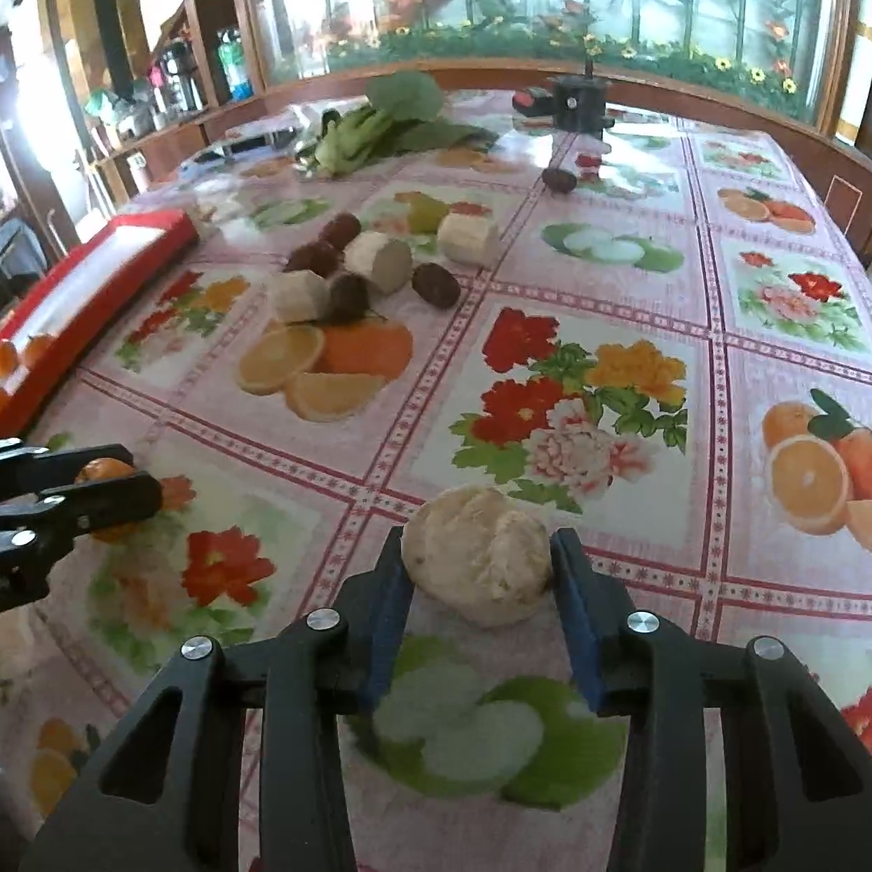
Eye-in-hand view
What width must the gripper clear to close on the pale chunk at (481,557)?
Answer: 3.8 centimetres
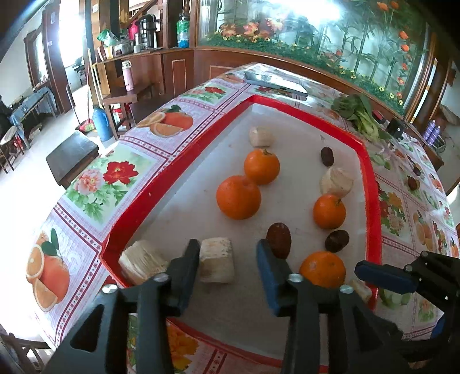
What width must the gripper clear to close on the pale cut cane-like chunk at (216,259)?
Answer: 2.1 centimetres
